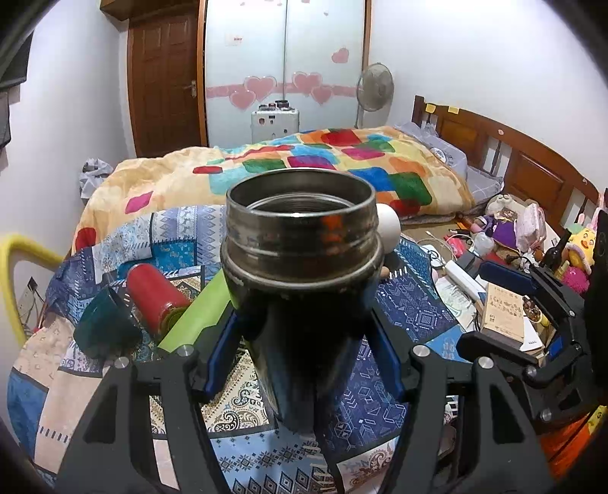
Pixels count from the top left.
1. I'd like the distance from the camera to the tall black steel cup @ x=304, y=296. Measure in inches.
2.6 inches
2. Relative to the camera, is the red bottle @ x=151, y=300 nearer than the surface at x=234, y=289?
No
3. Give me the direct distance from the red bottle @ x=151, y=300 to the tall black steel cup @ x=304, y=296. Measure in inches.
9.4 inches
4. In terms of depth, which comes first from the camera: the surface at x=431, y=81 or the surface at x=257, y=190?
The surface at x=257, y=190
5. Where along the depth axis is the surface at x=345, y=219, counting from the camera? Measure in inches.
2.5 inches
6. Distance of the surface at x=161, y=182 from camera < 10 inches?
No
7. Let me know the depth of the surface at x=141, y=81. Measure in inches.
61.8 inches
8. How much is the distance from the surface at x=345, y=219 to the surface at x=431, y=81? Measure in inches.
71.0 inches
